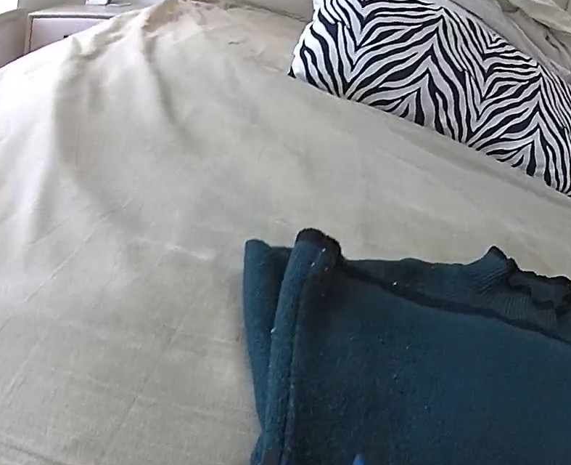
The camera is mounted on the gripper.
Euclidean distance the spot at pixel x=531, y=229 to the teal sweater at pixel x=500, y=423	0.373 meters
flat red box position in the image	not in view
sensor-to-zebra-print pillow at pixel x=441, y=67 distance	0.750 meters
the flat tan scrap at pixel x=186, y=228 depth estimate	can't see any flat tan scrap
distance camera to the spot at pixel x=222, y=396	0.195 meters
